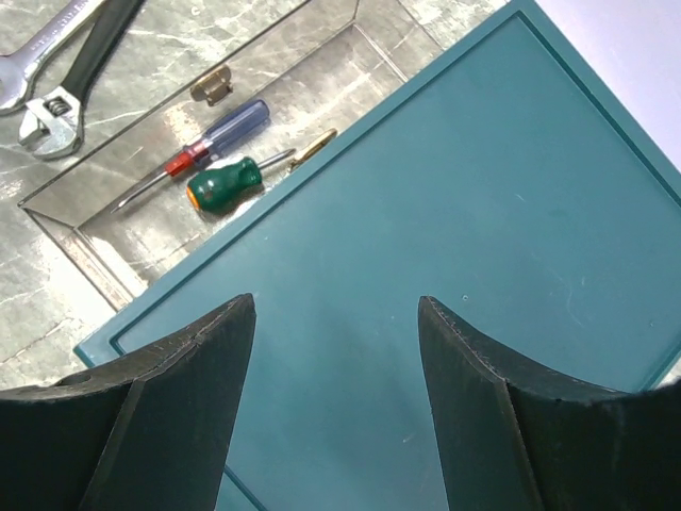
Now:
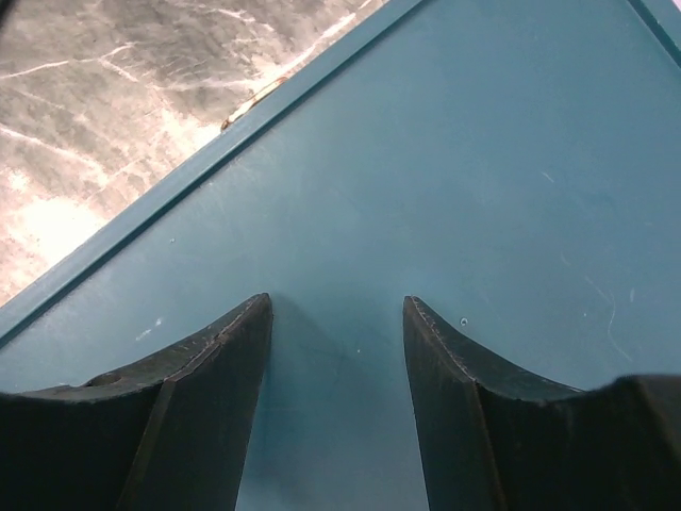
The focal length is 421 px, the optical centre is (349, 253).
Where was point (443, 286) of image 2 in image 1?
[449, 273]
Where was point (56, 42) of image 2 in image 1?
[135, 96]
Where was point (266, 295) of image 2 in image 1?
moved
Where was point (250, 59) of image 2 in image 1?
[287, 108]
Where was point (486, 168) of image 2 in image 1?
[477, 192]
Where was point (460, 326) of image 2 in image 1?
[462, 301]
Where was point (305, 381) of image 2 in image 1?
[356, 338]
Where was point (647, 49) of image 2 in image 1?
[586, 110]
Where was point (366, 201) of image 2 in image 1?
[396, 214]
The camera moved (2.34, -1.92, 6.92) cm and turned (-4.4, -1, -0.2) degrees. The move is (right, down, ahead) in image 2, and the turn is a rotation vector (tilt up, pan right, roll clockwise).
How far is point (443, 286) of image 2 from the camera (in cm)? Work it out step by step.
Same point in image 1: (449, 273)
Lens distortion: small
Corrected for the turn = (449, 273) rotated by (4.4, 1, 0.2) degrees = (457, 241)
Parallax in y = 241 - 286 = -45 px
Pixels from centre = 241 - 253 = -12 px
Depth = (focal length * move down - pixels from centre * move ahead) / parallax = (421 * (-1.92) - (-12) * 6.92) / (-45) = (-808.32 - (-83.04)) / (-45) = -725.28 / (-45) = 16.1 cm
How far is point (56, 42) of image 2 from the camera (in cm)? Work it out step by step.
Same point in image 1: (135, 96)
Lens distortion: small
Corrected for the turn = (135, 96) rotated by (4.4, 1, 0.2) degrees = (138, 59)
Parallax in x = 138 - 56 = 82 px
Pixels from centre = 138 - 349 = -211 px
Depth = (focal length * move right - pixels from centre * move ahead) / parallax = (421 * 2.34 - (-211) * 6.92) / 82 = (985.14 - (-1460.12)) / 82 = 2445.26 / 82 = 29.8 cm
